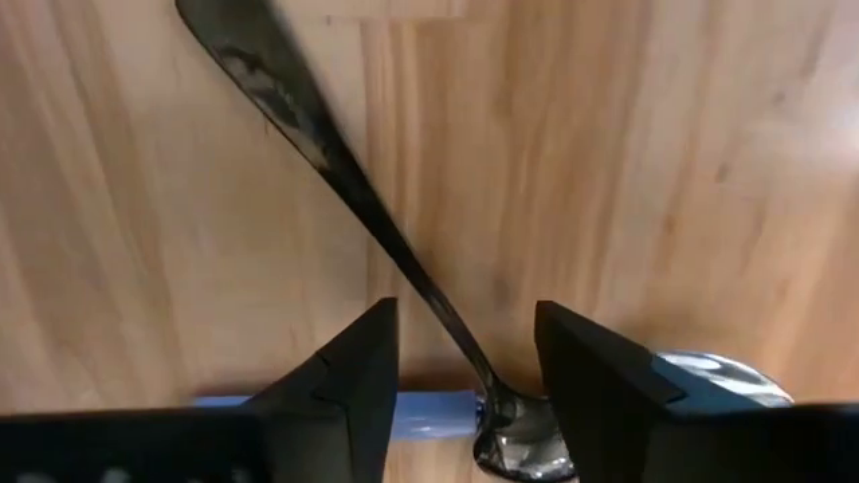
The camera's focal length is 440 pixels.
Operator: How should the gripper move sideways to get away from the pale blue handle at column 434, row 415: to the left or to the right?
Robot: Right
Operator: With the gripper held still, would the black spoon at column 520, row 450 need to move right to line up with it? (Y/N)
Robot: N
